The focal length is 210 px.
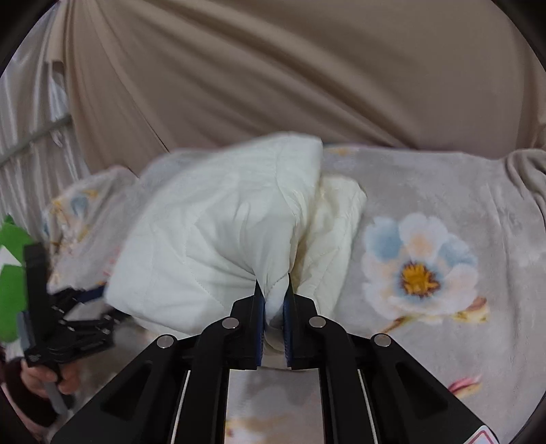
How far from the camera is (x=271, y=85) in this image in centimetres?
32.4

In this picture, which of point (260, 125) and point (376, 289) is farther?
point (260, 125)

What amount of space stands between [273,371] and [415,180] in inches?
13.22

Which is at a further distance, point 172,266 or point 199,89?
point 199,89

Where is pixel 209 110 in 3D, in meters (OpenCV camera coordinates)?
(-0.134, -0.253, 0.392)

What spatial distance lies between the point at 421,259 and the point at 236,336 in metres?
0.233

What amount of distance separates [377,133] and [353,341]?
405 mm

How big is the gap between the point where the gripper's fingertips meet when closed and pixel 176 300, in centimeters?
8.4

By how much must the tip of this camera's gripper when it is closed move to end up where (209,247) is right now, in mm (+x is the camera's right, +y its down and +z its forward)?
(-51, -20, 32)

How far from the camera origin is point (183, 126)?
436 millimetres

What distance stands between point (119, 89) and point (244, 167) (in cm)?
54.4

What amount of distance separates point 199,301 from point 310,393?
0.128 meters

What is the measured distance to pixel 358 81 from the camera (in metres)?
0.277

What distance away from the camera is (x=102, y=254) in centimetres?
38.9

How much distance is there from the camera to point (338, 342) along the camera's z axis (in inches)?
2.52

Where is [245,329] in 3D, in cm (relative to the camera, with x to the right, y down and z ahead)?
(-1.0, 4.1, 7.7)

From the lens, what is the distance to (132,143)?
497 mm

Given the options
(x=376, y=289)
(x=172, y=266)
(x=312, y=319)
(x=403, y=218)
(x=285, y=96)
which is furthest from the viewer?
(x=285, y=96)

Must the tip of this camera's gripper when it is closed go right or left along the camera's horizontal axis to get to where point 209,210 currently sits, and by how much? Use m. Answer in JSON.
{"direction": "left", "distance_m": 0.056}

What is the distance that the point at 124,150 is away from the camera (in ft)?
1.709

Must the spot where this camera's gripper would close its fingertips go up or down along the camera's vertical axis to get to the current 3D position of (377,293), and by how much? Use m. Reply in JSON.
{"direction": "down", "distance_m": 0.034}

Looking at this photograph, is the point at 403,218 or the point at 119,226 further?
the point at 119,226

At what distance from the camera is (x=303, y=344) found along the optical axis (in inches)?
2.72

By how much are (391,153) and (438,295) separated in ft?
0.911

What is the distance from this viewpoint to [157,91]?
36.9cm

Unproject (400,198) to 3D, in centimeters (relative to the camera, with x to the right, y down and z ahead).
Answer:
(18.7, -4.1, 26.3)

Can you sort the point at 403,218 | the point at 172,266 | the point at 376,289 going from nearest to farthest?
the point at 172,266 → the point at 376,289 → the point at 403,218
